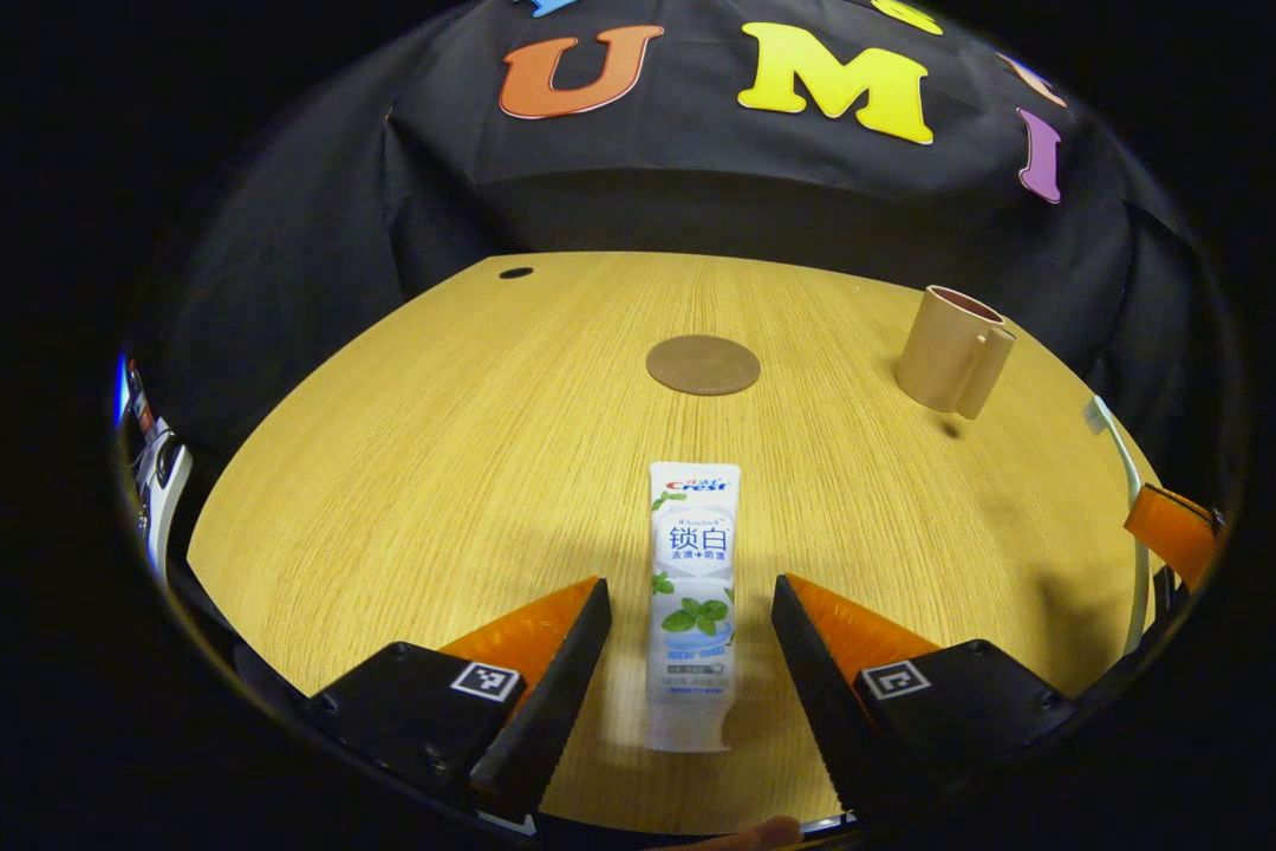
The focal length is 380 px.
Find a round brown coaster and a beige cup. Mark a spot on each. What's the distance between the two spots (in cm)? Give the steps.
Round brown coaster: at (703, 364), depth ≈ 28.6 cm
Beige cup: at (961, 340), depth ≈ 21.7 cm
Gap in the image plane ≈ 18.8 cm
Depth gap = 28.6 - 21.7 = 6.9 cm
Distance = sqrt(gap in the image plane^2 + depth gap^2) = sqrt(18.8^2 + 6.9^2) = 20.0 cm
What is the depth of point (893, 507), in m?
0.189
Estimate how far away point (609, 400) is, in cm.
24.5
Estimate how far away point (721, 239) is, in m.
0.539
